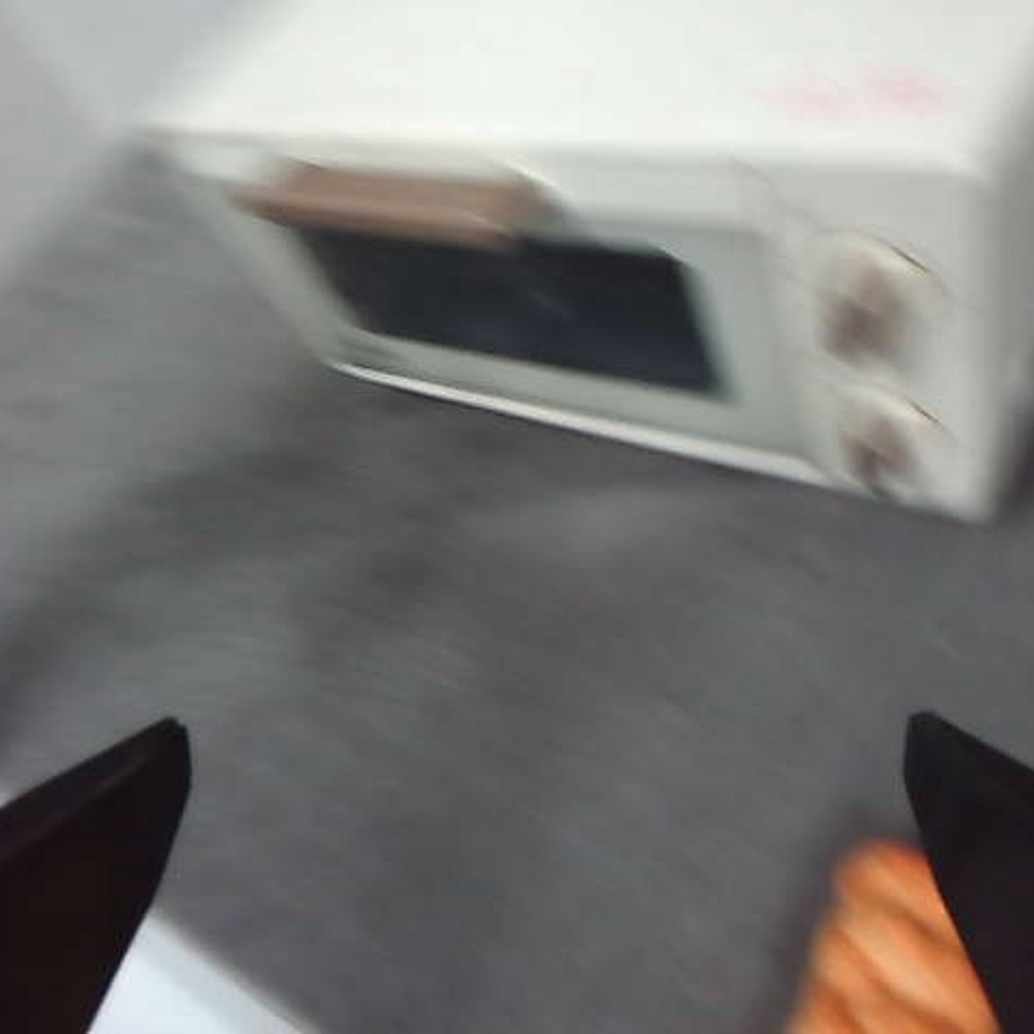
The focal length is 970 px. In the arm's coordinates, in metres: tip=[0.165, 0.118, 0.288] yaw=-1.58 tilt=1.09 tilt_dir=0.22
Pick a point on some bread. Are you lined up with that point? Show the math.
Bread: pixel (899, 948)
Where the gripper would land if lowered vertically: below the picture
Offset right in the picture ≈ 0.020 m
Offset up in the picture ≈ 0.029 m
Picture right, in the arm's axes = (cos(yaw), sin(yaw)) = (cos(-1.58), sin(-1.58)) = (-0.009, -1.000)
Picture up, in the arm's axes = (-sin(yaw), cos(yaw)) = (1.000, -0.009)
Move = offset right · picture right + offset up · picture up = 0.020 · (-0.009, -1.000) + 0.029 · (1.000, -0.009) = (0.029, -0.020) m
New position = tip + move = (0.165, 0.118) + (0.029, -0.020) = (0.194, 0.098) m
Length of the move = √(0.029² + (-0.020)²) = 0.035 m
Lined up (within 0.02 m)? 0.035 ≥ 0.02, so no
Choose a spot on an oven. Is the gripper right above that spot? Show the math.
Oven: pixel (701, 240)
Where the gripper would land if lowered vertically: below the picture
Offset right in the picture ≈ 0.015 m
Offset up in the picture ≈ 0.214 m
Picture right, in the arm's axes = (cos(yaw), sin(yaw)) = (cos(-1.58), sin(-1.58)) = (-0.009, -1.000)
Picture up, in the arm's axes = (-sin(yaw), cos(yaw)) = (1.000, -0.009)
Move = offset right · picture right + offset up · picture up = 0.015 · (-0.009, -1.000) + 0.214 · (1.000, -0.009) = (0.214, -0.017) m
New position = tip + move = (0.165, 0.118) + (0.214, -0.017) = (0.379, 0.101) m
Length of the move = √(0.214² + (-0.017)²) = 0.215 m
Lined up (within 0.02 m)? 0.215 ≥ 0.02, so no
